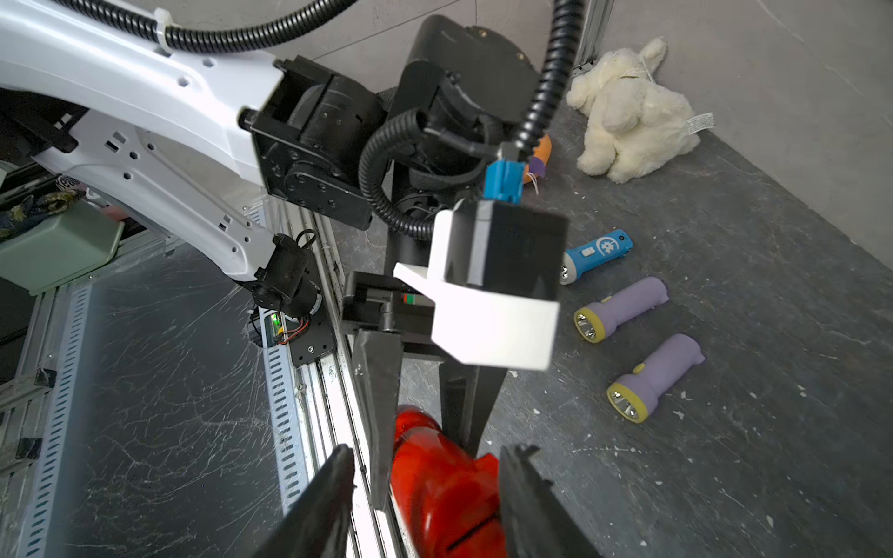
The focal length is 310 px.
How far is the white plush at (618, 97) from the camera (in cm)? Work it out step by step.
Actual span ≈ 21.2 cm
Opposite edges: (602, 56), (649, 173)
Span in pixels = √((649 - 602)² + (173 - 56)²) = 126 px
Distance = focal length × actual span / span in pixels = 310 × 21.2 / 126 = 52.2 cm
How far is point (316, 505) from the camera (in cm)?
7.0
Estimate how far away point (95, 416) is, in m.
0.505
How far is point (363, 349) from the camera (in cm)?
15.2
